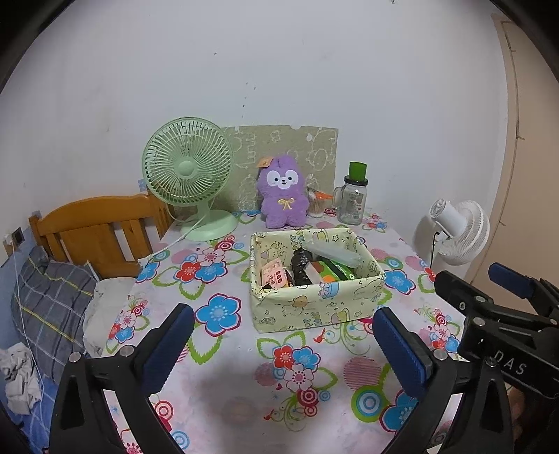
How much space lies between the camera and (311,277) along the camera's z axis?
0.330m

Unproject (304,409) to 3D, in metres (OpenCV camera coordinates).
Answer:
(0.029, 0.210, 0.214)

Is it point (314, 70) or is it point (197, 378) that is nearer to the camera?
point (197, 378)

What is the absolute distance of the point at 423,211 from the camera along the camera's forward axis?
801 mm

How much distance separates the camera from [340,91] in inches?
21.22

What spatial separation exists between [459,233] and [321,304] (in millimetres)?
737

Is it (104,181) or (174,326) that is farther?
(104,181)

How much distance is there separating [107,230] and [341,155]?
0.928 meters

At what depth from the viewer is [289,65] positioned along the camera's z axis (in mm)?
483

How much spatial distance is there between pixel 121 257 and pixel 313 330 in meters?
0.851

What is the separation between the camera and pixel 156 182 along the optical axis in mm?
420

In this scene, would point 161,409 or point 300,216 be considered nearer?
point 161,409

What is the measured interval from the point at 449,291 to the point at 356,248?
0.264m

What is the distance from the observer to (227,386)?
0.240 meters

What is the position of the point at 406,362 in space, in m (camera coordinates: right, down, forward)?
(0.053, 0.050, 0.069)

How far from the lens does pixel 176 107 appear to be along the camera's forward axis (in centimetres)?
50.9

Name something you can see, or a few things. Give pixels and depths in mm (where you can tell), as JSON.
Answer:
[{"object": "green lid", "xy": [357, 171], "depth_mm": 559}, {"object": "purple plush toy", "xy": [282, 195], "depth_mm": 586}, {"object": "pale yellow fabric box", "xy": [314, 304], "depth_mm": 284}, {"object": "small cup", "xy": [316, 206], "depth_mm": 660}, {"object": "green desk fan", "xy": [190, 174], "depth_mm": 418}, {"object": "wooden headboard", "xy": [94, 230]}]

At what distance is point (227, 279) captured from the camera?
0.430 m
